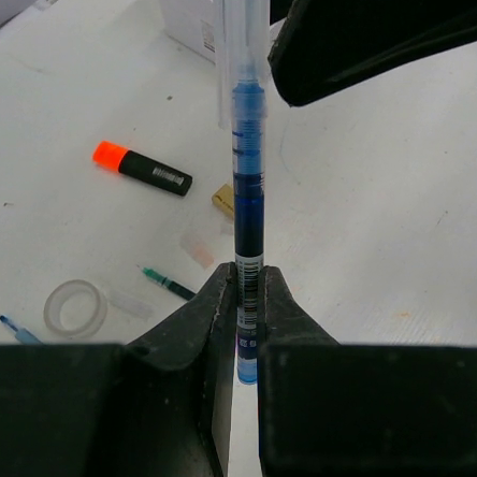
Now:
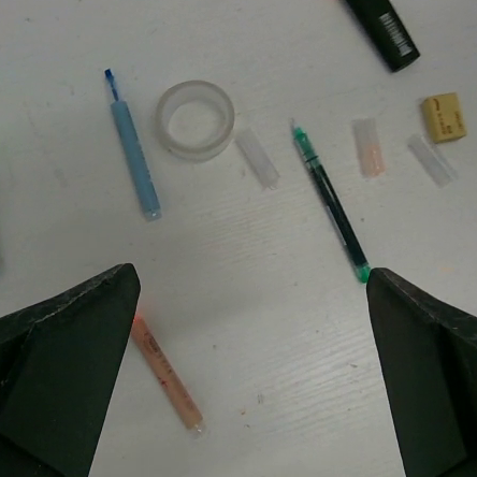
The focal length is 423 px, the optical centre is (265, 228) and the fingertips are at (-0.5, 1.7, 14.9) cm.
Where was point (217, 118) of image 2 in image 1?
[90, 297]
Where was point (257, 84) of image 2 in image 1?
[103, 260]
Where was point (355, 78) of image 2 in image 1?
[162, 215]
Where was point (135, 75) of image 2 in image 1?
[22, 307]
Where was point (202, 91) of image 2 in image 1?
[69, 289]
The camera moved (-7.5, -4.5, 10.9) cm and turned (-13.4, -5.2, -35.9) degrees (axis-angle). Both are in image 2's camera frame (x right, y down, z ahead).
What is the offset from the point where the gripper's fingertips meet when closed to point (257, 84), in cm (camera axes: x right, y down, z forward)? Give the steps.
In image 1: (103, 260)
Lens distortion: small
With the camera's turn undone = (103, 260) rotated by (13.4, 5.2, 35.9) degrees = (181, 76)
Shift in x = 181 - 257 = -76 px
Pixels from centre = 181 - 265 = -84 px
Depth = (focal length * move right - pixels from centre * move ahead) / shift = (423 * (-7.5) - (-84) * 10.9) / (-76) = (-3172.5 - (-915.6)) / (-76) = -2256.9 / (-76) = 29.7 cm
Right of the camera = (x - centre x) * depth / focal length = (257 - 265) * 29.7 / 423 = -0.6 cm
Down from the camera = (y - centre y) * depth / focal length = (84 - 228) * 29.7 / 423 = -10.1 cm
Offset = (right, down, depth) - fingertips = (-0.6, -10.1, 29.7) - (-0.5, 1.7, 14.9) = (-0.1, -11.8, 14.8) cm
If I closed now, would that point be between the fingertips? no
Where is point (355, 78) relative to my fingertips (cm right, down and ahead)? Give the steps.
In image 1: (162, 215)
Lens distortion: small
With the camera's turn undone = (162, 215) rotated by (13.4, 5.2, 35.9) degrees = (254, 72)
Shift in x = 254 - 355 = -101 px
Pixels from centre = 254 - 265 = -11 px
Depth = (focal length * move right - pixels from centre * move ahead) / shift = (423 * (-7.5) - (-11) * 10.9) / (-101) = (-3172.5 - (-119.9)) / (-101) = -3052.6 / (-101) = 30.2 cm
Right of the camera = (x - centre x) * depth / focal length = (355 - 265) * 30.2 / 423 = 6.4 cm
Down from the camera = (y - centre y) * depth / focal length = (78 - 228) * 30.2 / 423 = -10.7 cm
Offset = (right, down, depth) - fingertips = (6.4, -10.7, 30.2) - (-0.5, 1.7, 14.9) = (6.9, -12.4, 15.3) cm
If I closed now, would that point be between the fingertips? no
